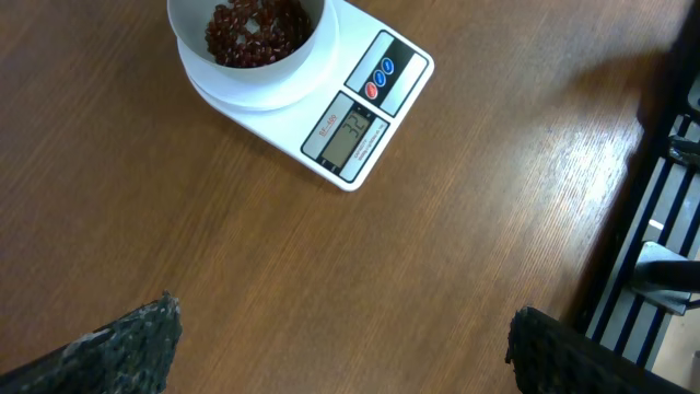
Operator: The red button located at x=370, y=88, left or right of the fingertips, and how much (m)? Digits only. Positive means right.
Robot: 0.018
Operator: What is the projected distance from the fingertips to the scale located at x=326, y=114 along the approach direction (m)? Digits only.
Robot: 0.250
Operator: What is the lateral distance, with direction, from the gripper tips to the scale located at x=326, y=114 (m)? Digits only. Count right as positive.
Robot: -0.022
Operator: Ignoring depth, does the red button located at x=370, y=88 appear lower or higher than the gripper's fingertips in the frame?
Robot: higher
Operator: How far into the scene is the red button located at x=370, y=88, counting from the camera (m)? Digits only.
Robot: 0.328
